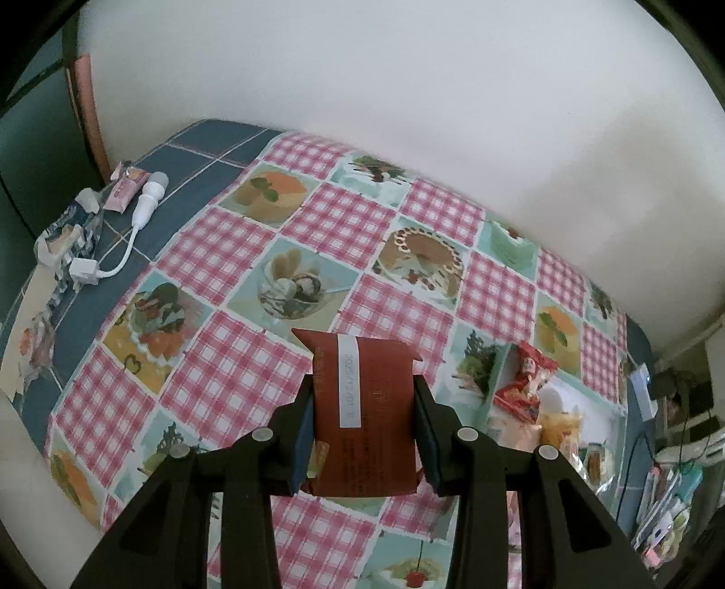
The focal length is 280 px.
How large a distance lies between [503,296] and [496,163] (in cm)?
22.3

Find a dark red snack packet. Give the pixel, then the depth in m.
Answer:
(367, 417), 0.097 m

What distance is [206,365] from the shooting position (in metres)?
0.246

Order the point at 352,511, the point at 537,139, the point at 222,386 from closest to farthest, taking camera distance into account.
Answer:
the point at 352,511 < the point at 222,386 < the point at 537,139

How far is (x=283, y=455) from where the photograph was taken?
70 mm

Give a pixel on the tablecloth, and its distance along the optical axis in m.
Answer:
(218, 376), 0.244 m

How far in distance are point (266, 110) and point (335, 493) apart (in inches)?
24.80

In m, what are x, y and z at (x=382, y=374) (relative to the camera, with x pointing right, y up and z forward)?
(0.008, -0.024, 0.103)

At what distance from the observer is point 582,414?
0.959ft

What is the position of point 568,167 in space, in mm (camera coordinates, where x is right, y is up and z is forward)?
(337, 234, 313)

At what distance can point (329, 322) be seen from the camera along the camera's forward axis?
0.295 meters

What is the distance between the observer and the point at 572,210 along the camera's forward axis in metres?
0.358

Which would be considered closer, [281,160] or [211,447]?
[211,447]

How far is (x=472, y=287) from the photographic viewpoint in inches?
14.01

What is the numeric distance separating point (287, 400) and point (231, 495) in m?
0.205

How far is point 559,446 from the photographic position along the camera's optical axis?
0.731 feet

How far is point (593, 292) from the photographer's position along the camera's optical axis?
0.397m

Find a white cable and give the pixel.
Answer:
(143, 212)

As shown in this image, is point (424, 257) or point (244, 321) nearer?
point (244, 321)

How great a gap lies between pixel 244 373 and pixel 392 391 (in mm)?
198
